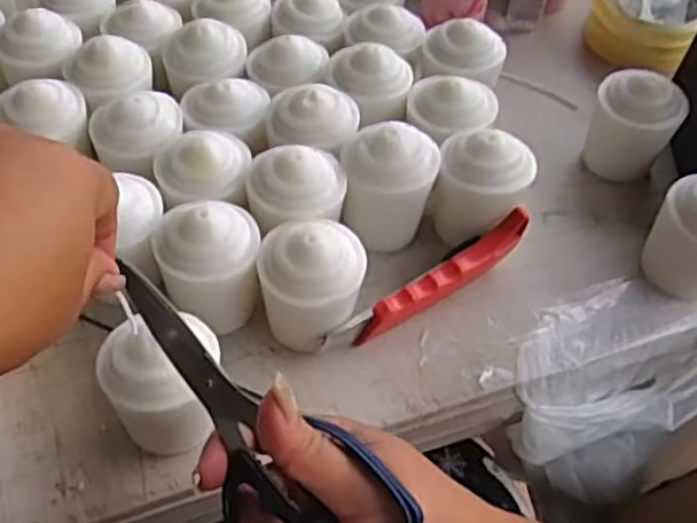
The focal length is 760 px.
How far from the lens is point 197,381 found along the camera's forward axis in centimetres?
32.8

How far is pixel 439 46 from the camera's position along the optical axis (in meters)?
0.528

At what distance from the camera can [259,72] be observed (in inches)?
20.51

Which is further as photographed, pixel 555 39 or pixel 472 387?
pixel 555 39

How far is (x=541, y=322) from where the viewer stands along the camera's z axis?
460 millimetres

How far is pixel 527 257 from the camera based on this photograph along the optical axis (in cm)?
49.3

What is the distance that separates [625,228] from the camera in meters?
0.513

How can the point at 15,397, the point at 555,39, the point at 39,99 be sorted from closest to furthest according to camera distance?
the point at 15,397 < the point at 39,99 < the point at 555,39

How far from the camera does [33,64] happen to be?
0.510 m

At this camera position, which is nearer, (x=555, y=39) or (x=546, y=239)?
(x=546, y=239)

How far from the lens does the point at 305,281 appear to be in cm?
39.0

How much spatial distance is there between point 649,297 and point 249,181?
25.5cm

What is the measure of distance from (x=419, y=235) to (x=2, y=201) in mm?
323

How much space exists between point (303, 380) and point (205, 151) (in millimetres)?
144

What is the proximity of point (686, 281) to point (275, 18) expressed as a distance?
0.330 metres

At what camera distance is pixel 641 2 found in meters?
0.615

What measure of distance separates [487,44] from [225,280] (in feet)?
0.837

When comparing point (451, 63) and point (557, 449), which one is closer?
point (557, 449)

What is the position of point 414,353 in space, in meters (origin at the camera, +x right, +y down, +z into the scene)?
(0.038, 0.053, 0.441)

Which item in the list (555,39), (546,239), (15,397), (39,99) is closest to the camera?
(15,397)

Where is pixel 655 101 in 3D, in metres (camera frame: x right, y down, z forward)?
(0.196, -0.102, 0.503)

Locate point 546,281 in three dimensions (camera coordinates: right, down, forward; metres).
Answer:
(0.123, 0.013, 0.484)
